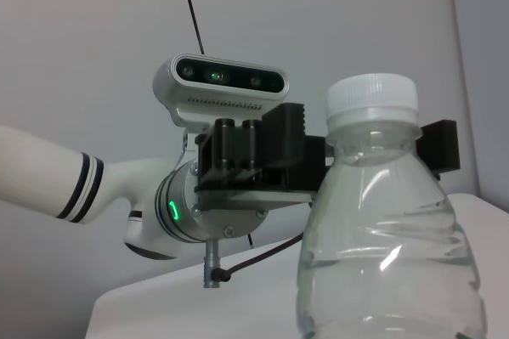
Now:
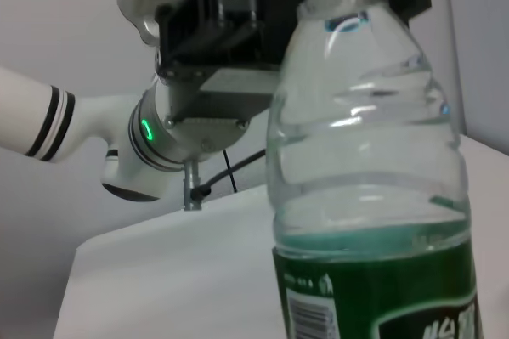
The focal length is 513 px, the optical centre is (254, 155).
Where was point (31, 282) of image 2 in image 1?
[48, 334]
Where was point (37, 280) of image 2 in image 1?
[55, 333]
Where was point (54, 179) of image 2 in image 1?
[77, 233]
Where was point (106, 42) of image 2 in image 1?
[134, 103]
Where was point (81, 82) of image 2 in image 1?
[108, 140]
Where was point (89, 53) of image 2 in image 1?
[117, 113]
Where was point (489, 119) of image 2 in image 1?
[503, 183]
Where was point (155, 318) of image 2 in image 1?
out of view
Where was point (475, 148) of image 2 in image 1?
[489, 211]
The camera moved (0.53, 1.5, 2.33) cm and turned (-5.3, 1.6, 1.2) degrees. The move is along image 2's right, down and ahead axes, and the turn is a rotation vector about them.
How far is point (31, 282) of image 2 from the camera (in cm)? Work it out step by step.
In image 1: (48, 334)
Lens distortion: small
Corrected for the turn = (48, 334) rotated by (5.3, -1.6, -1.2) degrees = (40, 288)
Shift in x = 40 - 31 = 9 px, too small to triangulate
Estimated depth ~ 78.0 cm
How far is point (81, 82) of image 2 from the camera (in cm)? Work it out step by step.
In image 1: (108, 140)
Lens distortion: small
Corrected for the turn = (108, 140) rotated by (5.3, -1.6, -1.2) degrees = (91, 95)
Shift in y = 95 - 82 = 13 px
Pixels from centre = 95 - 155 = -60 px
Depth = (focal length * move down - pixels from centre * move ahead) / shift = (513 * 1.5 - (-60) * 2.33) / 13 = (769.5 - (-139.8)) / 13 = 909.3 / 13 = 69.9 cm
